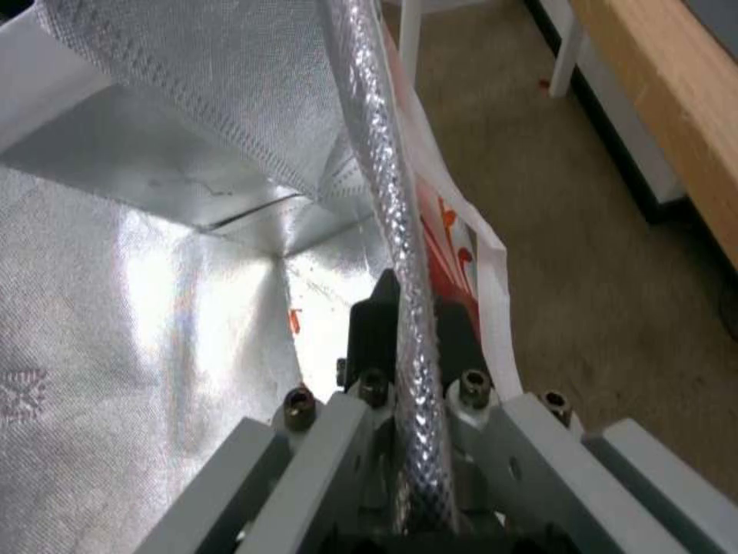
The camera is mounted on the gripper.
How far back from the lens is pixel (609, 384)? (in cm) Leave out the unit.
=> 83.0
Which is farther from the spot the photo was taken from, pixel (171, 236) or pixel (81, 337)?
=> pixel (171, 236)
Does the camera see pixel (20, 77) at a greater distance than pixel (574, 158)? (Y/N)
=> N
